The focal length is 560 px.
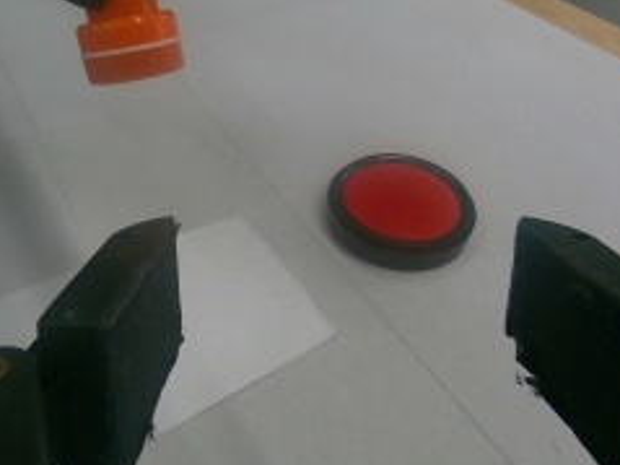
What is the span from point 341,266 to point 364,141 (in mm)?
95

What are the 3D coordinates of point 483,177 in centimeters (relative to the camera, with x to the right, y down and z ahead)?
(9.1, -2.9, 29.6)

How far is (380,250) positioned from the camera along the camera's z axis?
0.242 m

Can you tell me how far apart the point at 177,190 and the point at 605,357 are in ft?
0.742

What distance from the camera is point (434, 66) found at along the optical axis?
380 millimetres

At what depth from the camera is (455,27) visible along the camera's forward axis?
42.6 cm

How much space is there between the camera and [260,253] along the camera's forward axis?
24.8 cm

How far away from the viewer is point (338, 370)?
209 millimetres

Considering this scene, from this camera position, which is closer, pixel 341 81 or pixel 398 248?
pixel 398 248

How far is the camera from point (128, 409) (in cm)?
7.2

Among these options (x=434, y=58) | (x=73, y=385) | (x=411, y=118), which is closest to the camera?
(x=73, y=385)

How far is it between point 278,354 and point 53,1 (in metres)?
0.346

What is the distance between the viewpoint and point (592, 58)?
0.401 meters

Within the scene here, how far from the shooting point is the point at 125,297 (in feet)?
0.235

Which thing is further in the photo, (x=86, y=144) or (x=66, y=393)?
(x=86, y=144)

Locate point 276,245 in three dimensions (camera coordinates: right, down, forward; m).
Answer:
(-0.015, 0.006, 0.252)

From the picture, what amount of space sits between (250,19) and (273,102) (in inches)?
4.44

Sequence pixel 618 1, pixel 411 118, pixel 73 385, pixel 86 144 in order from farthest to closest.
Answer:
1. pixel 618 1
2. pixel 411 118
3. pixel 86 144
4. pixel 73 385

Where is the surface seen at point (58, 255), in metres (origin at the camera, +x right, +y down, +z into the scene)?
(-0.108, 0.010, 0.239)

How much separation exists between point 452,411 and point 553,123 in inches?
8.31

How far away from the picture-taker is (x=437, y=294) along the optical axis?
23.8 cm

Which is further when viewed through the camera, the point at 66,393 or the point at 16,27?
the point at 16,27

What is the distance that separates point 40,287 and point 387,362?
142 mm
